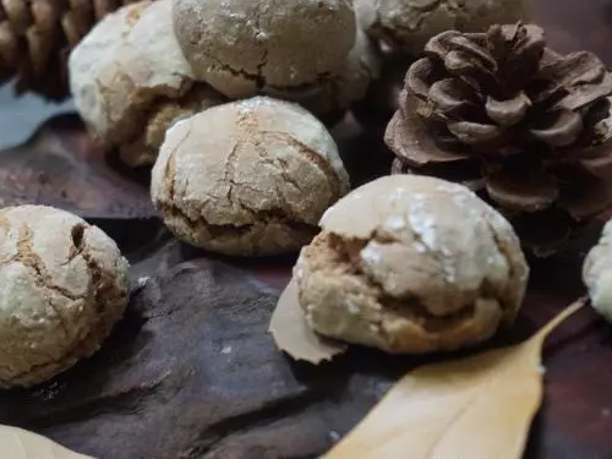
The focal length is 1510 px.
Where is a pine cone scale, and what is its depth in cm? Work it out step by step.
Position in the image: (522, 189)
Edges: (485, 182), (558, 195)
Apparent size = √((558 − 485)² + (195 − 182)²) = 74 px
Physical size ≈ 1.5 cm
Distance from the camera = focal length × physical size / apparent size = 1510 × 1.5 / 74 = 30.6 cm
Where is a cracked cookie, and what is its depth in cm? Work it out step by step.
Position in the image: (413, 268)
Edges: (295, 271), (525, 263)
Apparent size = √((525 − 295)² + (271 − 263)²) = 230 px
Physical size ≈ 4.4 cm
Distance from the camera = focal length × physical size / apparent size = 1510 × 4.4 / 230 = 28.9 cm
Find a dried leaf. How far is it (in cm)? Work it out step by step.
Position in the image: (299, 331)
Edges: (278, 300), (323, 360)
Apparent size = √((323 − 278)² + (360 − 300)²) = 75 px
Physical size ≈ 1.5 cm
Distance from the camera = focal length × physical size / apparent size = 1510 × 1.5 / 75 = 30.2 cm
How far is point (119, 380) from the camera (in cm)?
31.5
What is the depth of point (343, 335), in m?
0.292
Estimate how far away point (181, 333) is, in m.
0.320
